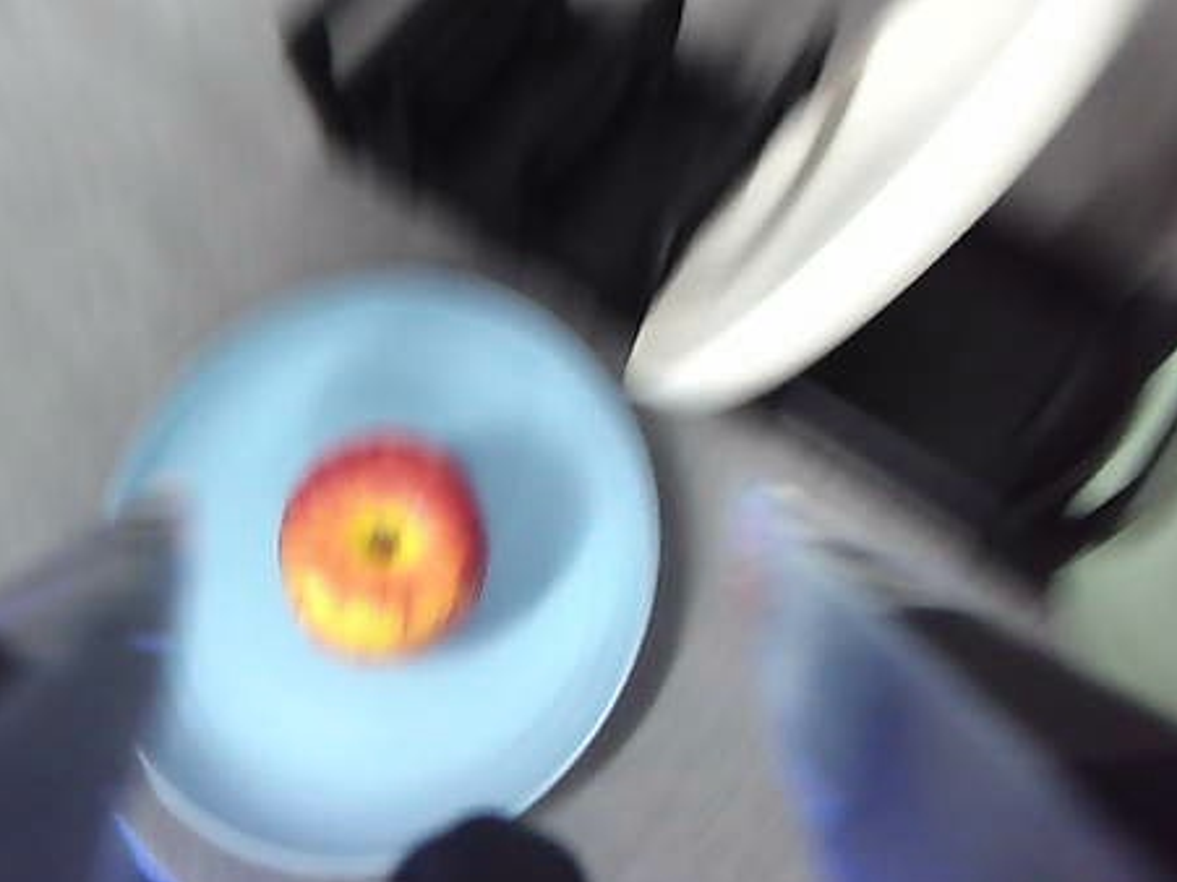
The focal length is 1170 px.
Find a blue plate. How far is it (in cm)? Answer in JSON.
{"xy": [528, 708], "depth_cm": 38.7}
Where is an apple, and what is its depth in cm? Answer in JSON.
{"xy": [379, 546], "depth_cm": 36.1}
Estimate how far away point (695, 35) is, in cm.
50.5
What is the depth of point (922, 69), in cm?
31.4
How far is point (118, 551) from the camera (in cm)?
10.8
